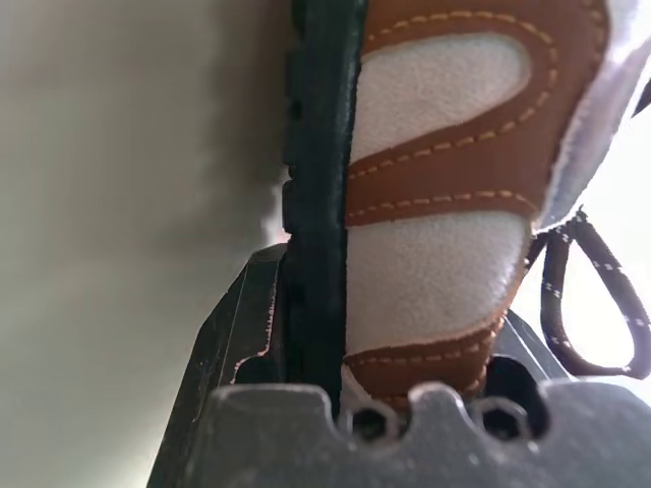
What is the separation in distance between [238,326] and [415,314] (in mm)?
28

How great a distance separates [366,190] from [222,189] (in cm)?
4.5

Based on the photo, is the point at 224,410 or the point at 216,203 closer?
the point at 224,410

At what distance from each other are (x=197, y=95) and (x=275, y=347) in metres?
0.05

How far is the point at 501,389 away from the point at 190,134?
0.07 metres

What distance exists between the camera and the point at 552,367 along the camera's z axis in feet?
0.20

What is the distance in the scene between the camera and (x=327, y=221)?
61mm

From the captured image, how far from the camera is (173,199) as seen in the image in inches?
3.40

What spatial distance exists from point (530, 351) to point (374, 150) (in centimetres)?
4.0

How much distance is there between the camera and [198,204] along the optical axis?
90 mm

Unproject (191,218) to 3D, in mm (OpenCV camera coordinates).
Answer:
(-29, -6, 90)

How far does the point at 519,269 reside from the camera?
55 mm

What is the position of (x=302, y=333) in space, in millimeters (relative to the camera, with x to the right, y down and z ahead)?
(-3, 16, 69)

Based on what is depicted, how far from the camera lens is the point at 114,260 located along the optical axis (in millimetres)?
85

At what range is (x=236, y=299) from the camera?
7.2cm

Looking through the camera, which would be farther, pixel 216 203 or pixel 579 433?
pixel 216 203

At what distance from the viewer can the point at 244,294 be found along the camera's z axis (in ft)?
0.23

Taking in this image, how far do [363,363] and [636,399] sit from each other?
0.04 meters

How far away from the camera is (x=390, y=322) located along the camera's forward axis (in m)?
0.06

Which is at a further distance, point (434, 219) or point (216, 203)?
point (216, 203)

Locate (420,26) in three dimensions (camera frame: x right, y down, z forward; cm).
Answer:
(1.3, -2.9, 5.3)
